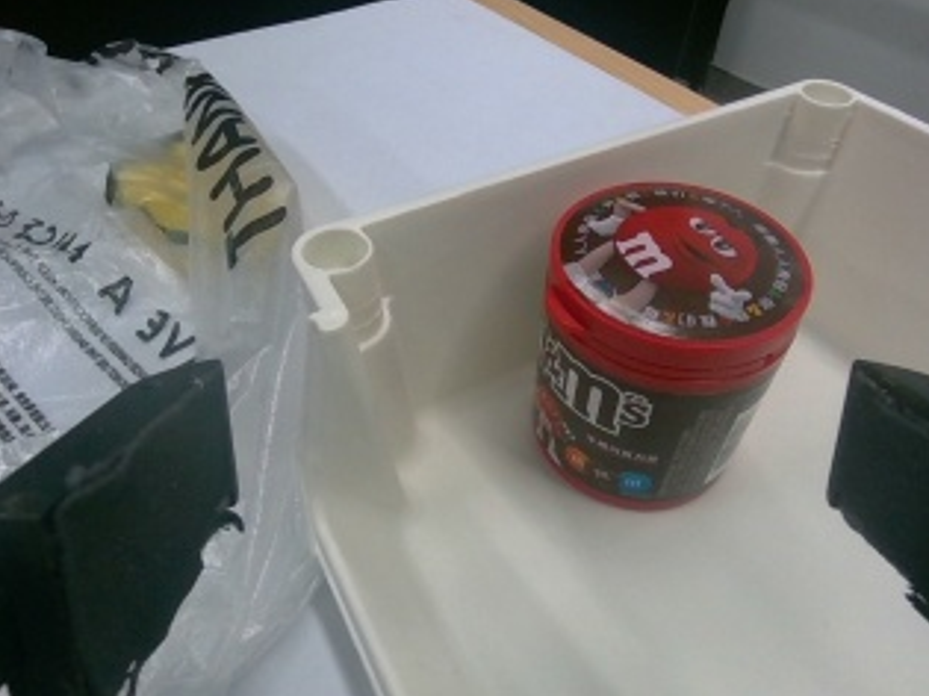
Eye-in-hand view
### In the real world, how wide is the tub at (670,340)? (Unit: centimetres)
5.6 cm.

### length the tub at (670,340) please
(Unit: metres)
0.089 m.

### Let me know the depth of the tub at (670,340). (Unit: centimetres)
14.0 cm.

